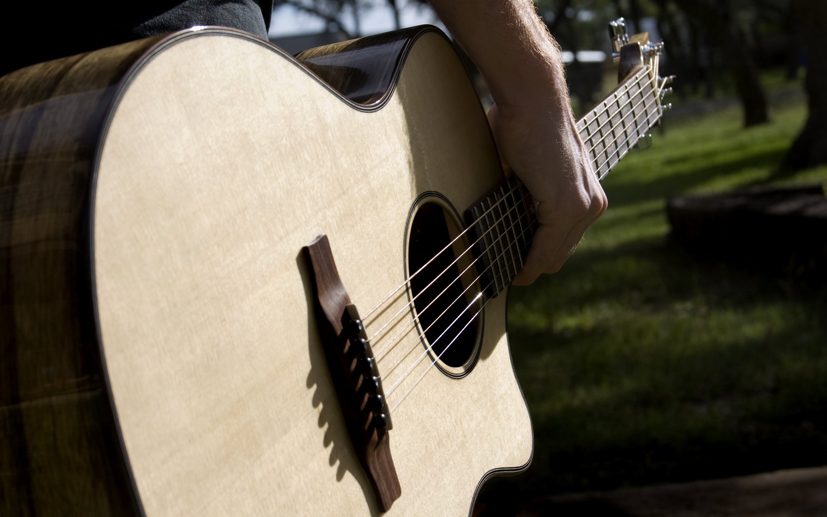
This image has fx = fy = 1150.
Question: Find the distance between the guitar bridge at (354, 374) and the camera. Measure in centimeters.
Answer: Estimated at 77.5 centimeters.

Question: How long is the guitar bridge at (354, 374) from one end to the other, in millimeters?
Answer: Approximately 189 millimeters.

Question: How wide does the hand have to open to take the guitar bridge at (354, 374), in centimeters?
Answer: About 3.1 centimeters.

